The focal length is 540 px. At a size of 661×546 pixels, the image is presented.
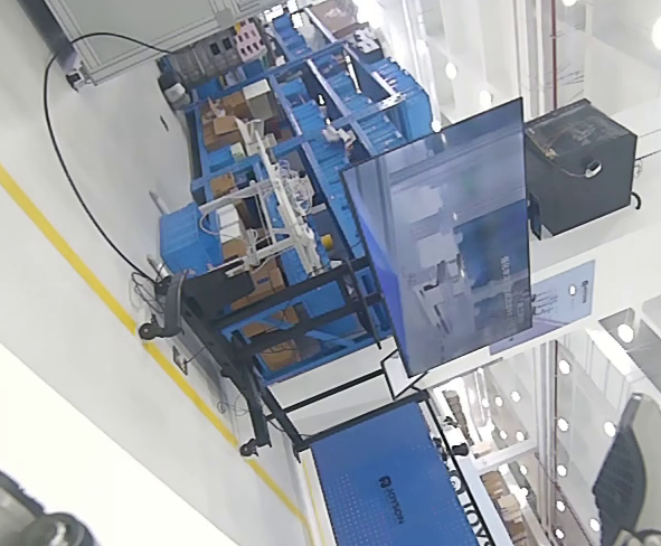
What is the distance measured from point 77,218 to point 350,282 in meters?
1.275

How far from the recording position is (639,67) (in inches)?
174.07

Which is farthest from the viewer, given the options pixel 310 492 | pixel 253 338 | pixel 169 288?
pixel 310 492

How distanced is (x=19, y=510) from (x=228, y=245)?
300.7 centimetres

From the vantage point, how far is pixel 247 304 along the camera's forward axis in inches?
110.19

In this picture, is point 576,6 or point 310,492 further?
point 576,6

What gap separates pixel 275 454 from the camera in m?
3.572

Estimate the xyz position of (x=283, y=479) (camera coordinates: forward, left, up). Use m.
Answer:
(3.451, 0.325, -1.369)

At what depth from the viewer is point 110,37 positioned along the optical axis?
293.7 centimetres

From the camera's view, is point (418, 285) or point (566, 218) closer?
point (418, 285)

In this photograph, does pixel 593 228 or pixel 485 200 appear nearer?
pixel 485 200

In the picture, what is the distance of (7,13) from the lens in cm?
254.0

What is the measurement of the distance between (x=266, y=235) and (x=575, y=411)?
14.076ft

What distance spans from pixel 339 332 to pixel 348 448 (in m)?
1.150

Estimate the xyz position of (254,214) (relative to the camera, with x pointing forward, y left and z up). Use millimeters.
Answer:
(3439, 460, 347)

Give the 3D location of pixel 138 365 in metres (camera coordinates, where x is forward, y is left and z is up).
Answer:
(2.192, 0.779, -0.371)

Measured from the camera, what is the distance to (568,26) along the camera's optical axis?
479.4 centimetres

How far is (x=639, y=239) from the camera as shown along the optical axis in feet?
11.244

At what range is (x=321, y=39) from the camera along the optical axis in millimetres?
5228

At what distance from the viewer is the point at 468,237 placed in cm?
270.9

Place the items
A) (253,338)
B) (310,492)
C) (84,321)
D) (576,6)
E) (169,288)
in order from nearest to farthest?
(84,321) → (169,288) → (253,338) → (310,492) → (576,6)

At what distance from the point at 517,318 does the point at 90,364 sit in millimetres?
2330

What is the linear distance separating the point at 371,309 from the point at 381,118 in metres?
1.885
